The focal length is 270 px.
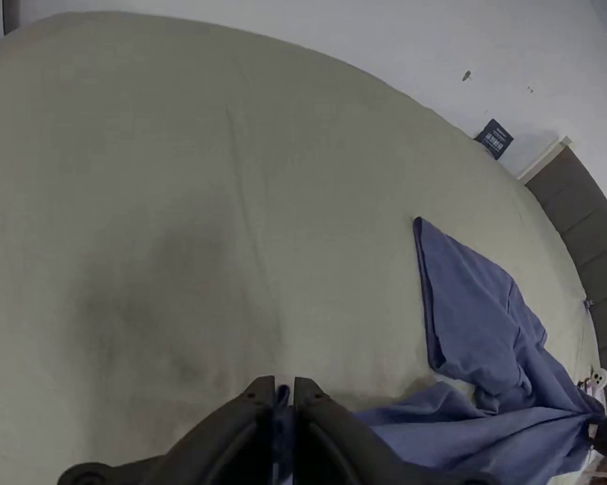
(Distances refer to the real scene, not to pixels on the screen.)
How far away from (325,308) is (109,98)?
32.2 cm

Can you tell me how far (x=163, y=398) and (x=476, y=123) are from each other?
1.185 metres

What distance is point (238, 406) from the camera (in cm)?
7.6

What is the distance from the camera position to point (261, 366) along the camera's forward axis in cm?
15.0

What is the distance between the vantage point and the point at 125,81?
0.824 ft

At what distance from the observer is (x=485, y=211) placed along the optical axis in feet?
1.476

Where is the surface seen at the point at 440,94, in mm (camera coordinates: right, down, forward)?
(482, -527, 772)

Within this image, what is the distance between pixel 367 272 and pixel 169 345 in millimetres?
165

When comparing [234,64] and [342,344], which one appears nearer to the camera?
[342,344]

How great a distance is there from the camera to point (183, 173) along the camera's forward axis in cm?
20.4

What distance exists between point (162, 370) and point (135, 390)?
20 mm

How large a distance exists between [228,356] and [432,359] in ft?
0.588

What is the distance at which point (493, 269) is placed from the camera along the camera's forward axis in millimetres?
326

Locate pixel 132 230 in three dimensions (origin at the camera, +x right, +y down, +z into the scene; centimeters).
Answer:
(-11.8, -1.1, 16.0)

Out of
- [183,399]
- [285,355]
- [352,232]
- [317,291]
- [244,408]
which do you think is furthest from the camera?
[352,232]

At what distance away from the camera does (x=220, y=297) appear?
0.534ft

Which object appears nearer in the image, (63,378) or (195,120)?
(63,378)

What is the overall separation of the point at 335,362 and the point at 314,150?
0.228 m

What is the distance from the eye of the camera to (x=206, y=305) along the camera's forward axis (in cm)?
15.6

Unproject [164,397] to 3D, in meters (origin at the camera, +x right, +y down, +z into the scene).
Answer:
(-0.077, 0.085, 0.117)

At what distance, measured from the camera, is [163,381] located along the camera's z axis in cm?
12.1

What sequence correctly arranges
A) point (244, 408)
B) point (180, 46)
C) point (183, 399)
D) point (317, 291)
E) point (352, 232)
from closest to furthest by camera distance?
point (244, 408), point (183, 399), point (317, 291), point (352, 232), point (180, 46)

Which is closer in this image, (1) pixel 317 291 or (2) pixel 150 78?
(1) pixel 317 291
